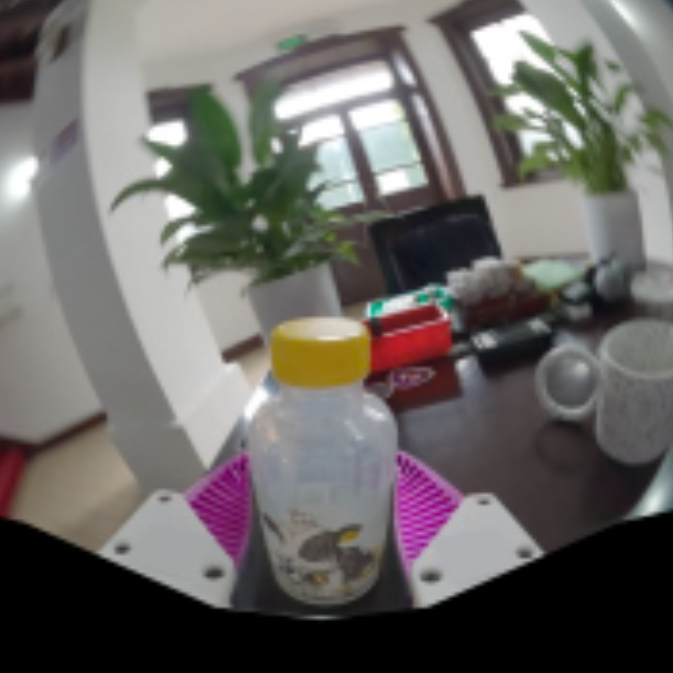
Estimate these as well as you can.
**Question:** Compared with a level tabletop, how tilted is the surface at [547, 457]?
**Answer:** 0°

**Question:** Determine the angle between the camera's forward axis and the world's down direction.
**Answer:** 73°

